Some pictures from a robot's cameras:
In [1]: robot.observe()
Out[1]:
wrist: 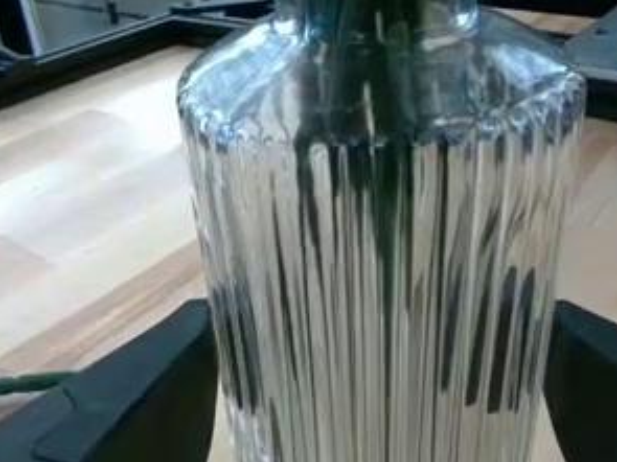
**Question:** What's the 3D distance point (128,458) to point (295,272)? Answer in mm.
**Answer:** 27 mm.

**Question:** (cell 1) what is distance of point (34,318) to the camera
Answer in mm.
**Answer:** 231 mm.

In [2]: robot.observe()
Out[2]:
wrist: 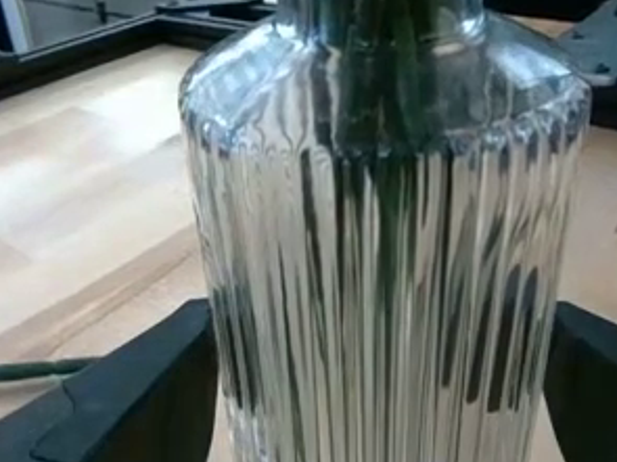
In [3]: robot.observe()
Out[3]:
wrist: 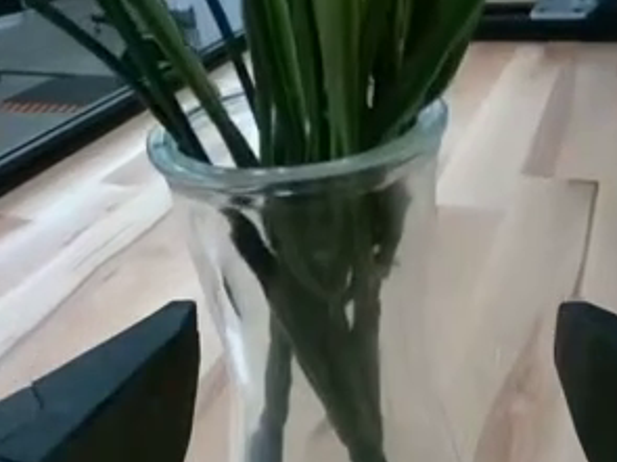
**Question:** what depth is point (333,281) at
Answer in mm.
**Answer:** 100 mm.

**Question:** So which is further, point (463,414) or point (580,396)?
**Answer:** Point (463,414).

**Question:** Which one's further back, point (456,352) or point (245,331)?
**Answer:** Point (456,352).

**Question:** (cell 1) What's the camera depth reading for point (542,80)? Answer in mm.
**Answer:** 76 mm.

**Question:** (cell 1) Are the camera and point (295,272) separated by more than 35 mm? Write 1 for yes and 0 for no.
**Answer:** 1

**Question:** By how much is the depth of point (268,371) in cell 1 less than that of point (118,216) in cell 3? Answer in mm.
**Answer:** 312 mm.

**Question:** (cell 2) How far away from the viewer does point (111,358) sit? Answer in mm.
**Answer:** 84 mm.

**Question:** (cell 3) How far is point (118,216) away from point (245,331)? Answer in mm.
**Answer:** 310 mm.

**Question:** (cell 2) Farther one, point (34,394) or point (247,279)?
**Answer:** Point (34,394).

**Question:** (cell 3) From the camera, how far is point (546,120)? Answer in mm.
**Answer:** 452 mm.

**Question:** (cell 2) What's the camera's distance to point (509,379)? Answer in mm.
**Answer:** 91 mm.

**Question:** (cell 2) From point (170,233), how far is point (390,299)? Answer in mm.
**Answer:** 204 mm.

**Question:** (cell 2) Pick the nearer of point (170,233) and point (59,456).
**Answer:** Point (59,456).

